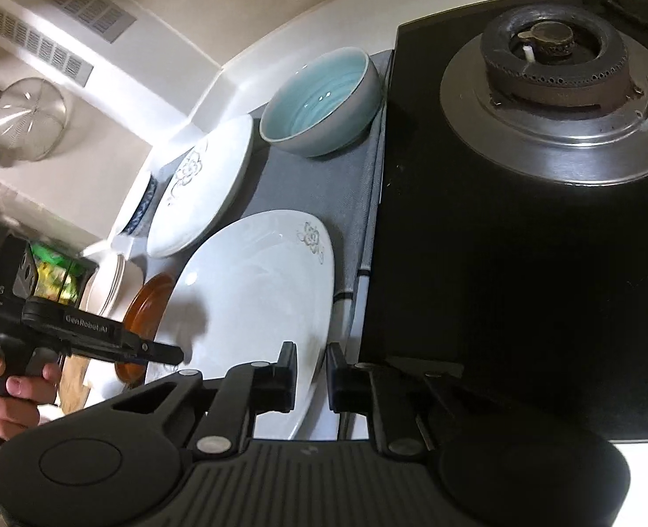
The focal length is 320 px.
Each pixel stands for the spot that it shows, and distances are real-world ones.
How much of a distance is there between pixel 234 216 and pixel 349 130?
155 mm

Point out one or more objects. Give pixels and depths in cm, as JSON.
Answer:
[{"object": "hob", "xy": [541, 240], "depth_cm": 14.3}]

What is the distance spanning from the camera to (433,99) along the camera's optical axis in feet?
0.760

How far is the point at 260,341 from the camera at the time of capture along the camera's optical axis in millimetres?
209

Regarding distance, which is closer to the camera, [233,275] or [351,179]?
[351,179]

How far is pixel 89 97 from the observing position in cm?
44.0

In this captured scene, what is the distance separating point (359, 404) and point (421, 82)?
0.880ft

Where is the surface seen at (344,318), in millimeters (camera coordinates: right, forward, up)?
(12, 187, -32)

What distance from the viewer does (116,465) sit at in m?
0.041

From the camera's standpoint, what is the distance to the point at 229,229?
11.40 inches

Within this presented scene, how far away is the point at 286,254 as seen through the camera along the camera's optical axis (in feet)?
0.775

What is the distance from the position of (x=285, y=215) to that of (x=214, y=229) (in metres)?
0.136

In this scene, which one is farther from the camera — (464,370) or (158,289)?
(158,289)

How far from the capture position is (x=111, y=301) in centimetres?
38.2

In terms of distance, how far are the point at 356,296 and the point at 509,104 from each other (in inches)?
6.53

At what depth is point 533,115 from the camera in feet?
0.525

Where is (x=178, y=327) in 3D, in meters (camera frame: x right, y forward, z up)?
(-0.141, 0.289, -0.062)

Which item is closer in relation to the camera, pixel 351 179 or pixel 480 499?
pixel 480 499
